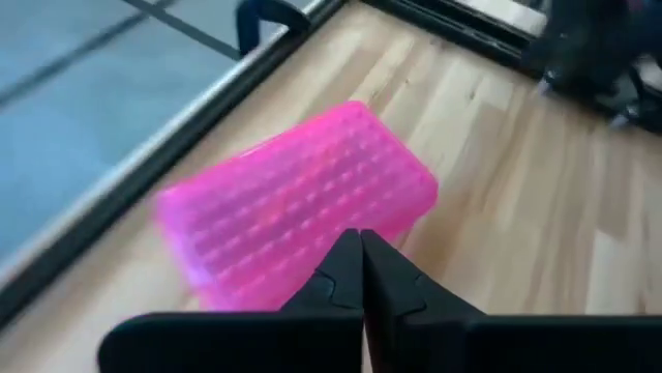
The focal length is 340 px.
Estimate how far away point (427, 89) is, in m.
0.428
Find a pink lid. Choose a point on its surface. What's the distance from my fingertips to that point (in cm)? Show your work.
Where the fingertips would meet: at (364, 247), depth ≈ 11.0 cm
Pink lid: at (300, 202), depth ≈ 24.3 cm
Forward = object depth - fingertip depth = 24.3 - 11.0 = 13.3 cm
Right of the fingertips ≈ -3.4 cm
Down from the fingertips ≈ -0.9 cm
Straight-line distance = √(forward² + right² + down²) = √(13.3² + (-3.4)² + (-0.9)²) = 13.8 cm
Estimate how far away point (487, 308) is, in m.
0.296
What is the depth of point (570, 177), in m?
0.387
